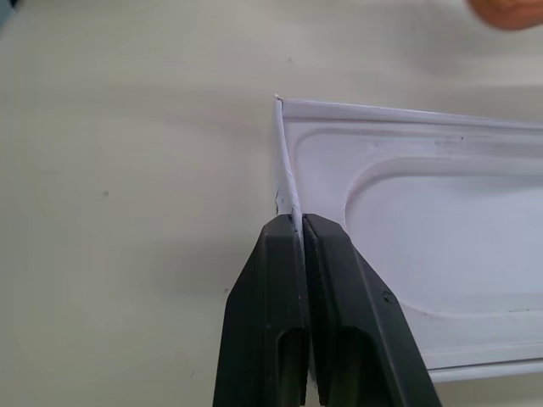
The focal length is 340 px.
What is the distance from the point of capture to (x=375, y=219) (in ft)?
0.376

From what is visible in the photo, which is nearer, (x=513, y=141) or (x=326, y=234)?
(x=326, y=234)

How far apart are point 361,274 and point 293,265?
0.045ft

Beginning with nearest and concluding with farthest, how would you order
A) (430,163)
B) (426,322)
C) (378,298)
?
(378,298)
(426,322)
(430,163)

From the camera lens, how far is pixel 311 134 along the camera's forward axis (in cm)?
12.3

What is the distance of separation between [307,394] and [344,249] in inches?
1.28

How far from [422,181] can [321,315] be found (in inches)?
3.37

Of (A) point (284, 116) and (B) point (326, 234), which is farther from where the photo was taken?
(A) point (284, 116)

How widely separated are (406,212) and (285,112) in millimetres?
56

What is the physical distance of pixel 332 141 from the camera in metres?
0.124

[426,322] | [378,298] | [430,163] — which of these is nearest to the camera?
[378,298]

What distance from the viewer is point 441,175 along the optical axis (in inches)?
5.10

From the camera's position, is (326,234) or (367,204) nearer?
(326,234)

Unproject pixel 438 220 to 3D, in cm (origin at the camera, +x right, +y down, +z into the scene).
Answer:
(6.1, 0.6, 11.8)

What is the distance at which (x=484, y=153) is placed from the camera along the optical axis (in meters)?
0.135

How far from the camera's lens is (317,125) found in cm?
12.4

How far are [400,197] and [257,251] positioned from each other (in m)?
0.069

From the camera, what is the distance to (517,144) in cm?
13.8

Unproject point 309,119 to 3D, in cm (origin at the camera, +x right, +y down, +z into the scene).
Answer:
(1.6, -3.1, 12.5)

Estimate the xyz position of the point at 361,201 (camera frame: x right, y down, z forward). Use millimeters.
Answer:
(33, -1, 118)

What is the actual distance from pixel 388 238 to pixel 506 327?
0.042 meters

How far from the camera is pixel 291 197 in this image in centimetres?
9.4

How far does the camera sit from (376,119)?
13.0 cm
